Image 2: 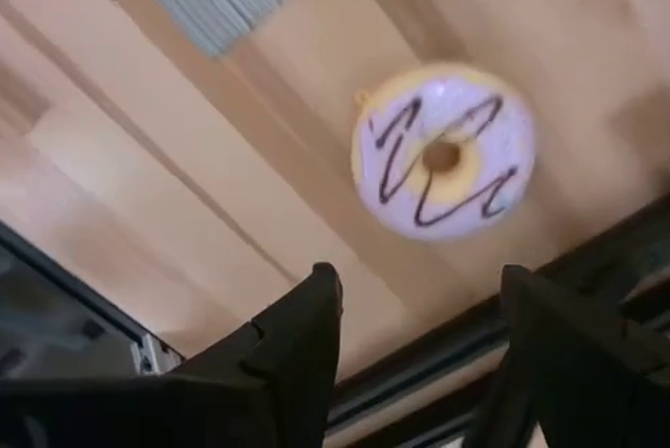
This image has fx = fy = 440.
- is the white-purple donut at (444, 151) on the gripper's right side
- yes
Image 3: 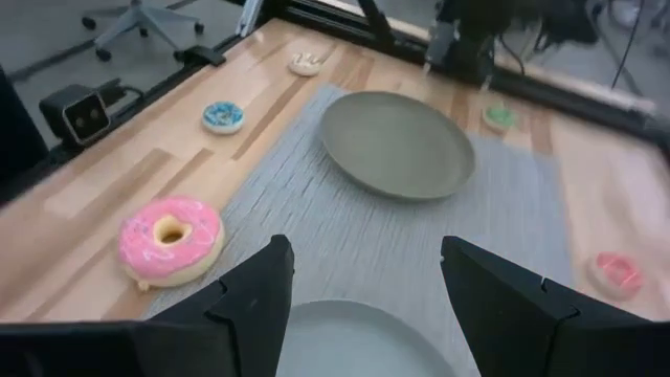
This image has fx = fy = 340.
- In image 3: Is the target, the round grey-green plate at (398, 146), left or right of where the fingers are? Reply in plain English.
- Right, I think.
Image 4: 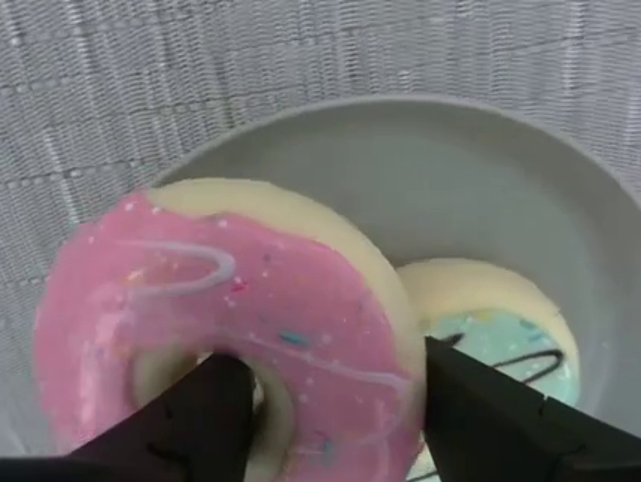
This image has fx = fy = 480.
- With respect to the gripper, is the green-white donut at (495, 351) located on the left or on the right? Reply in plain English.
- Should be right.
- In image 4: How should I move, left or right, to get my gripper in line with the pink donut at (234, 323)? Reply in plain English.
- For the pink donut at (234, 323), it's left.
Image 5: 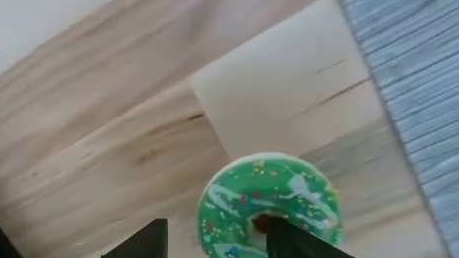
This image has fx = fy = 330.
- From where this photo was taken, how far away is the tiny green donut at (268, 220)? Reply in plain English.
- Depth: 11 cm.
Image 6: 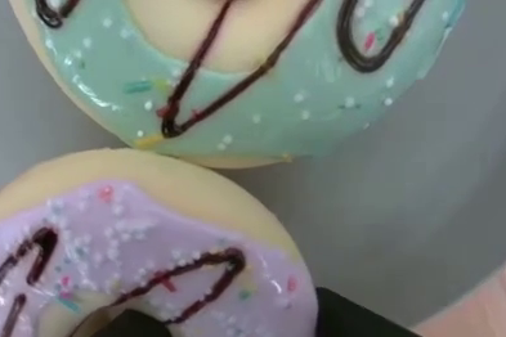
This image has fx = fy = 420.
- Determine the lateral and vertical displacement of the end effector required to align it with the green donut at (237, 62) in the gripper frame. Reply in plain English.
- 0 cm to the left and 6 cm up to line up with the green donut at (237, 62).
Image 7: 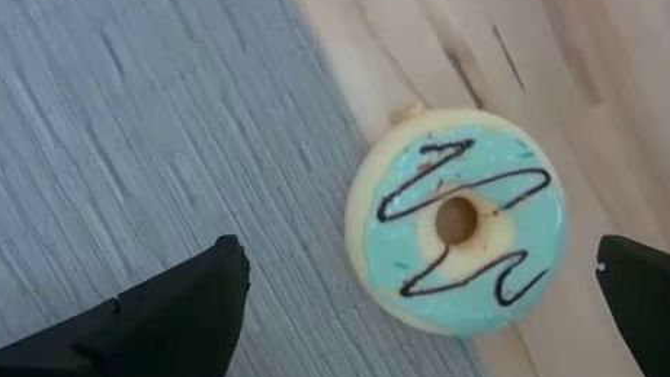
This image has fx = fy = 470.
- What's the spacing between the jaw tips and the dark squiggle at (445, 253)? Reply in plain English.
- About 6 cm straight-line.
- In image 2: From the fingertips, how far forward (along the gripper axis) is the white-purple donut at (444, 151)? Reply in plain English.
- 11 cm.
